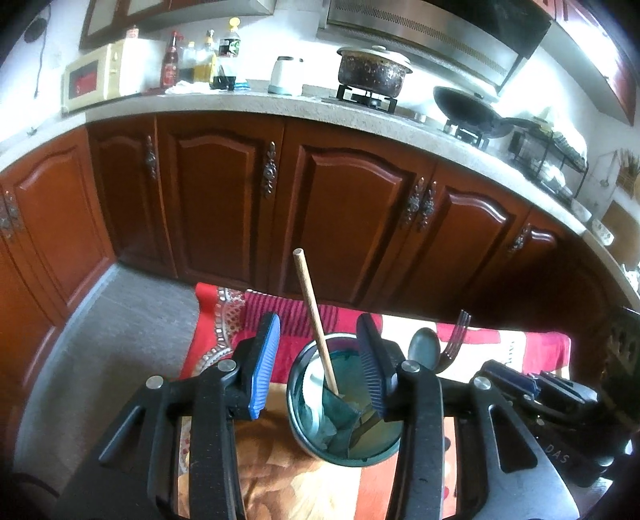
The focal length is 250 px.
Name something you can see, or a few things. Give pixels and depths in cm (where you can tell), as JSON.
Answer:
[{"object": "teal cup", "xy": [344, 448]}, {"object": "wooden stick", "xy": [316, 324], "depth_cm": 14.8}]

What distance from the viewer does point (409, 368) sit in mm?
75

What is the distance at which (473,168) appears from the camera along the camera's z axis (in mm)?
523

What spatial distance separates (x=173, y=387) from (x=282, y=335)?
27.4 centimetres

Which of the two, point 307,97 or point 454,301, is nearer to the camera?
point 307,97

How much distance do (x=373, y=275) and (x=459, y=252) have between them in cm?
31.0

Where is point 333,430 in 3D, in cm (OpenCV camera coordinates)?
(1.7, 17.2, 20.9)

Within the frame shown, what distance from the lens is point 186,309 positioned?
0.923 metres

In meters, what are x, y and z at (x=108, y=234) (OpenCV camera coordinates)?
(-0.952, -0.126, 0.825)

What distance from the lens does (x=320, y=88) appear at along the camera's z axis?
2.919 ft

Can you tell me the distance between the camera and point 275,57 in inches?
32.20

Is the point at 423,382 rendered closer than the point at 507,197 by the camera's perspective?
Yes

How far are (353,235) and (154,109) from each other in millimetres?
724

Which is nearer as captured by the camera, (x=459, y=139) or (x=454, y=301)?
(x=459, y=139)

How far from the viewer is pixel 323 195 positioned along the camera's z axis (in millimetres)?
660

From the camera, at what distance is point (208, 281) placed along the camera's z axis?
36.95 inches

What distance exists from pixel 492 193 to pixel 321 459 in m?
0.756

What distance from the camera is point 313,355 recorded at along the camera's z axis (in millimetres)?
180
